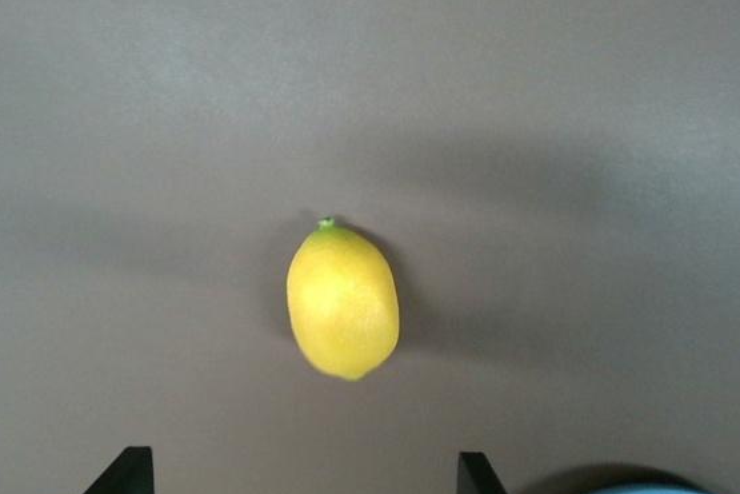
What is the length of the lemon near x=342, y=294 at its widest or tallest, whichever is longer, in cm? No need to be exact. Don't use digits.
nine centimetres
Let's figure out how wide the lemon near x=342, y=294 is. Report lengths in cm. No need to be exact. Don't use digits.
six centimetres
